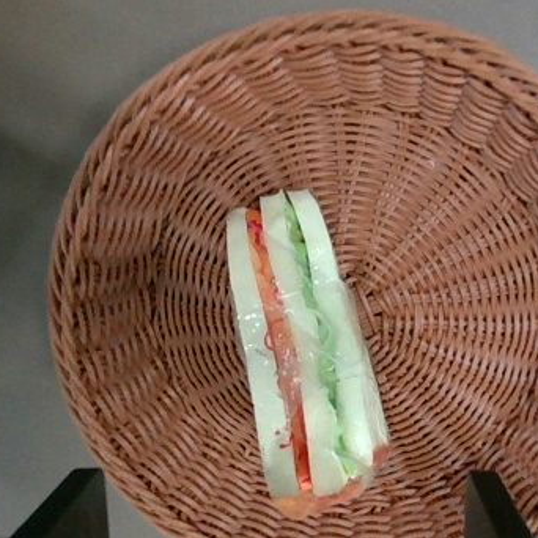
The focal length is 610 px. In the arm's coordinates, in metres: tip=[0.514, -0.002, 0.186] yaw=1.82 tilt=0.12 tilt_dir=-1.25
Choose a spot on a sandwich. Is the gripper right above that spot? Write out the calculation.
Sandwich: at (312, 384)
Going straight down, the gripper lands at: (329, 376)
Error right in the image ≈ -0.006 m
Error up in the image ≈ -0.003 m
Image right, in the arm's axes = (cos(yaw), sin(yaw)) = (cos(1.82), sin(1.82)) = (-0.247, 0.969)
Image up, in the arm's axes = (-sin(yaw), cos(yaw)) = (-0.969, -0.247)
Move = error right × image right + error up × image up = -0.006 × (-0.247, 0.969) + (-0.003) × (-0.969, -0.247) = (0.004, -0.005) m
New position = tip + move = (0.514, -0.002) + (0.004, -0.005) = (0.518, -0.007) m
Distance to move = √(0.004² + (-0.005)²) = 0.006 m
Lined up (within 0.02 m)? 0.006 < 0.02, so yes
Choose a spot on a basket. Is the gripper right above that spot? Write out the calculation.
Basket: at (491, 236)
Going straight down, the gripper lands at: (329, 376)
Error right in the image ≈ 0.074 m
Error up in the image ≈ 0.048 m
Image right, in the arm's axes = (cos(yaw), sin(yaw)) = (cos(1.82), sin(1.82)) = (-0.247, 0.969)
Image up, in the arm's axes = (-sin(yaw), cos(yaw)) = (-0.969, -0.247)
Move = error right × image right + error up × image up = 0.074 × (-0.247, 0.969) + 0.048 × (-0.969, -0.247) = (-0.065, 0.060) m
New position = tip + move = (0.514, -0.002) + (-0.065, 0.060) = (0.449, 0.058) m
Distance to move = √((-0.065)² + 0.060²) = 0.088 m
Lined up (within 0.02 m)? 0.088 ≥ 0.02, so no
